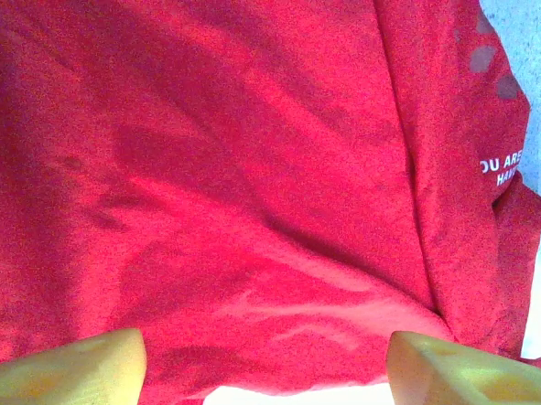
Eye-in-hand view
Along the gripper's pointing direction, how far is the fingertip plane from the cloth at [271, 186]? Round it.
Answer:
5 inches
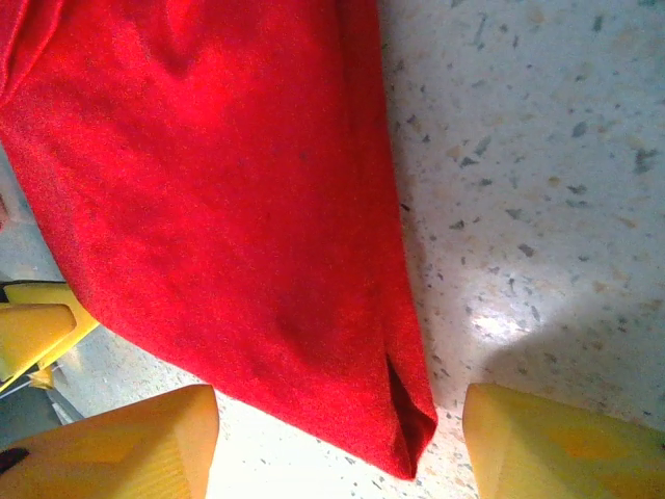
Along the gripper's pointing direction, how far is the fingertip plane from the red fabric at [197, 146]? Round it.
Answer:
2 inches
